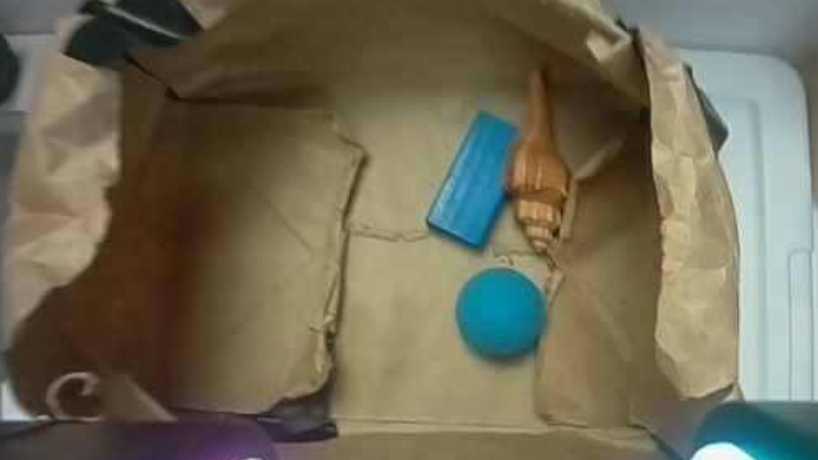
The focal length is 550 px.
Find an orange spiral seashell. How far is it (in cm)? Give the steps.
Pixel: (538, 167)
Endpoints: (511, 154), (566, 165)
Size in pixels = sqrt((566 - 511)^2 + (165 - 154)^2) = 56 px
Actual size ≈ 2.6 cm
Depth = focal length * actual size / size in pixels = 550 * 2.6 / 56 = 25.5 cm
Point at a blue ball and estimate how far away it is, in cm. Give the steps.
Pixel: (502, 314)
Endpoints: (501, 267), (501, 360)
Size in pixels = 360 - 267 = 93 px
Actual size ≈ 4.2 cm
Depth = focal length * actual size / size in pixels = 550 * 4.2 / 93 = 24.8 cm
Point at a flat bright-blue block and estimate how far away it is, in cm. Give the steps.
Pixel: (470, 201)
Endpoints: (452, 236), (508, 122)
Size in pixels = sqrt((508 - 452)^2 + (236 - 122)^2) = 127 px
Actual size ≈ 6.2 cm
Depth = focal length * actual size / size in pixels = 550 * 6.2 / 127 = 26.9 cm
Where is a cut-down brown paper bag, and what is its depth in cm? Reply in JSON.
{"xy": [216, 272], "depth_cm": 26.8}
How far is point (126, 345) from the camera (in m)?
0.223
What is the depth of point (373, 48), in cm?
26.0
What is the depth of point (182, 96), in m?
0.266
